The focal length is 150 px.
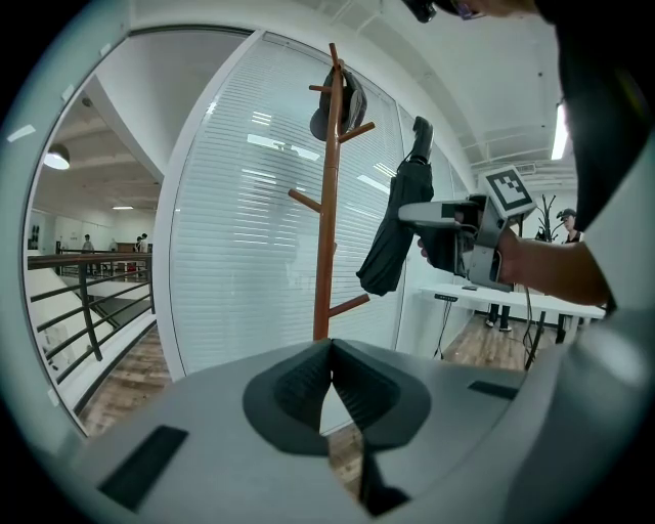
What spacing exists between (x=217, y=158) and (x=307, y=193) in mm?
327

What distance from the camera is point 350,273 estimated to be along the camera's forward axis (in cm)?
64.9

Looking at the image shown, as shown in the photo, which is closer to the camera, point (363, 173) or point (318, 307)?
point (318, 307)

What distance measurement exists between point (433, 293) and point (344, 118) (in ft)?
3.501

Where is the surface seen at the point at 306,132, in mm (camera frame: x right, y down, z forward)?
(-85, -519, 509)

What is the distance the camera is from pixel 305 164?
0.522m

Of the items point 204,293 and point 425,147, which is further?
point 204,293

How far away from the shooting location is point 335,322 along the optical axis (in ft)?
2.038

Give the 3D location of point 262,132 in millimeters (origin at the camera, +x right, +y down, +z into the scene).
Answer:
(-231, -459, 427)

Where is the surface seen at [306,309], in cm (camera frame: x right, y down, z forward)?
(-7.9, 17.7, 55.3)

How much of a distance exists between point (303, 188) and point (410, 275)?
2.501ft

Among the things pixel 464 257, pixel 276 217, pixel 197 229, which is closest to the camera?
pixel 464 257

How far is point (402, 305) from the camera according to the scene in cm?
84.3

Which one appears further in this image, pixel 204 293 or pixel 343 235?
pixel 343 235

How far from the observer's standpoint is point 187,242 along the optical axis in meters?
0.351

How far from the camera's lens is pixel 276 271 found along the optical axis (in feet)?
1.624

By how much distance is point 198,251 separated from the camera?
36.9 cm

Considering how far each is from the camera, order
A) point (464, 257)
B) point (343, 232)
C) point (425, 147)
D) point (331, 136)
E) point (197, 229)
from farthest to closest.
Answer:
point (343, 232) → point (197, 229) → point (331, 136) → point (425, 147) → point (464, 257)

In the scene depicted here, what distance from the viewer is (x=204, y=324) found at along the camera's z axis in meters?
0.380

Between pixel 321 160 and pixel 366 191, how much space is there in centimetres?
25.5

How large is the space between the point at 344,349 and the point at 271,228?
0.463 metres

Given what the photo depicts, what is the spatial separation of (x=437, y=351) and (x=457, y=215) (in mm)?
1644

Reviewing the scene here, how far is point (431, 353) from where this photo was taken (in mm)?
1147
